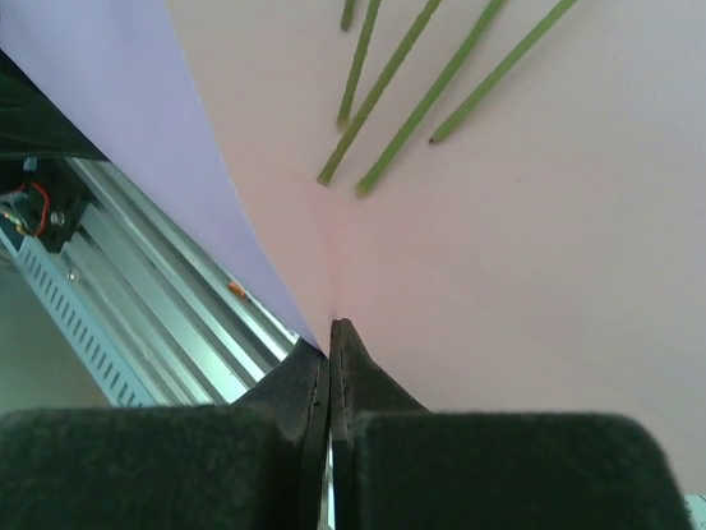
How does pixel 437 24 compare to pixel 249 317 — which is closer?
pixel 437 24

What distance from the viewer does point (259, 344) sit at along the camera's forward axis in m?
0.332

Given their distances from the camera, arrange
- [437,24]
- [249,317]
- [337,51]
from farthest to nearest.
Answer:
[249,317], [337,51], [437,24]

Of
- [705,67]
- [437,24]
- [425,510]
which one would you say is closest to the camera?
[425,510]

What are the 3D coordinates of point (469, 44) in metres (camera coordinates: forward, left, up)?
(0.259, -0.060, 0.114)

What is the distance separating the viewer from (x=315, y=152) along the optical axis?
0.998ft

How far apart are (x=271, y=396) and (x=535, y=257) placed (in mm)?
193

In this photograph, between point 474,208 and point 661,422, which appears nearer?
point 661,422

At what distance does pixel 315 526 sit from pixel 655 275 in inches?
8.37

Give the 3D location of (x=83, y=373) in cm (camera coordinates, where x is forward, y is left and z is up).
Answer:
(43.2, 23.6, -9.5)

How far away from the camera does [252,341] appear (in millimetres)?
335

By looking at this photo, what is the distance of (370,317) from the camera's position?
28.5 cm

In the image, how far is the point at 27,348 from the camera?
1.562 ft

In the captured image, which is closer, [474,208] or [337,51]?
[474,208]

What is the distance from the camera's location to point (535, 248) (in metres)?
0.246

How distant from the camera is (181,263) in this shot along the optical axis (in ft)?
1.199

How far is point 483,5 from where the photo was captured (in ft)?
0.848

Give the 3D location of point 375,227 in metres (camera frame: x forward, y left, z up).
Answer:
(0.286, -0.013, 0.021)

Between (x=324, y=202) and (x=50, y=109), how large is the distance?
0.153 metres

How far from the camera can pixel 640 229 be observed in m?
0.226

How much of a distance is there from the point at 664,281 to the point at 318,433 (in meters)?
0.209

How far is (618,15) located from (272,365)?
0.881ft

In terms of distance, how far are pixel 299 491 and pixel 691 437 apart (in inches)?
9.04
